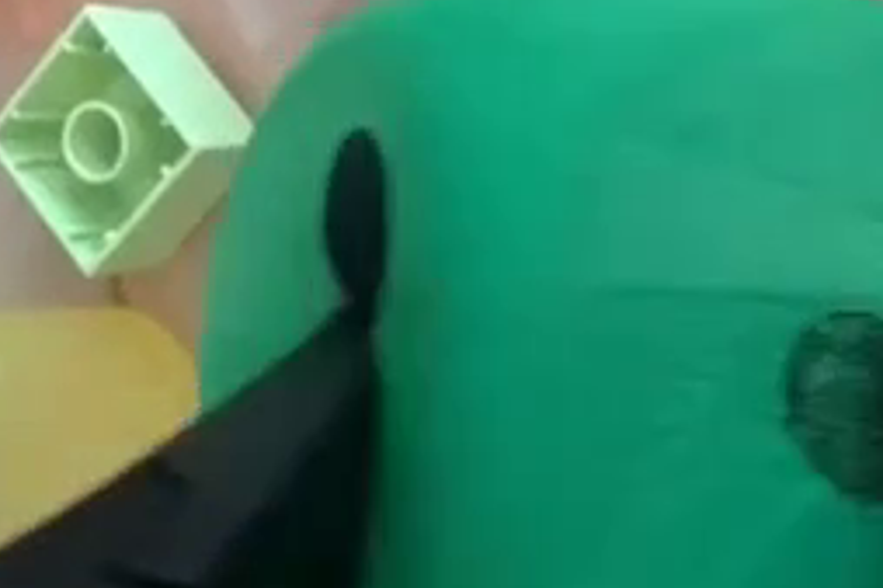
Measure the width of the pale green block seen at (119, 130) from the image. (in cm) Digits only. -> 3
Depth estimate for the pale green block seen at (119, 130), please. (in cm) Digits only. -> 16
